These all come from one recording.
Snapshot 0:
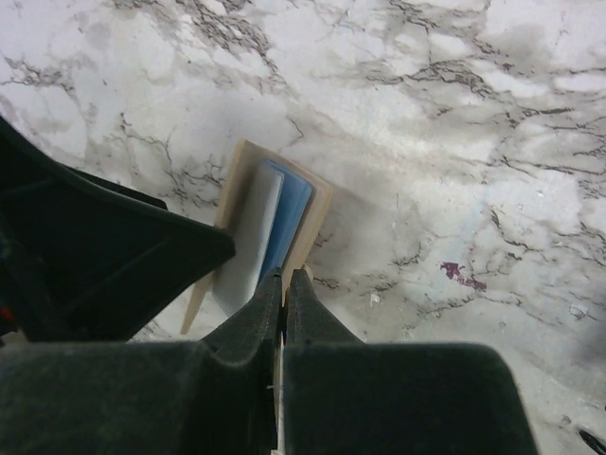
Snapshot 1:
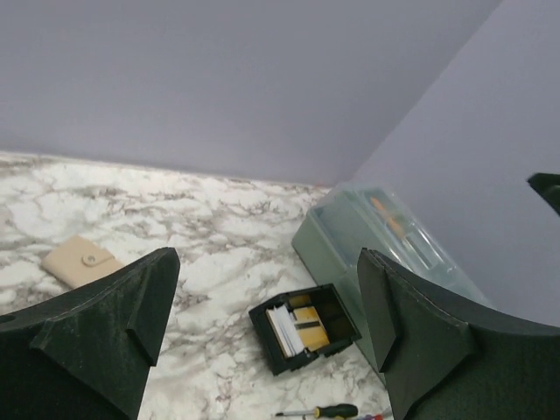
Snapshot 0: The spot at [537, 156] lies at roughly 0.184 meters from the camera.
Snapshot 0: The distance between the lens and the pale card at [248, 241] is 0.184 meters.
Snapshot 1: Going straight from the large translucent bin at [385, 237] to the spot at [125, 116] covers 0.559 meters.
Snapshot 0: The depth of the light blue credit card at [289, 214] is 0.182 meters.
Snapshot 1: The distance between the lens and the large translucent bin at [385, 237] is 0.682 meters.
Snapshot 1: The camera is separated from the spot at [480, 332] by 0.063 meters.
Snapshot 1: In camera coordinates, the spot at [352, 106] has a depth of 0.873 meters.
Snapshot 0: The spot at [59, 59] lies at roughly 0.319 meters from the camera.
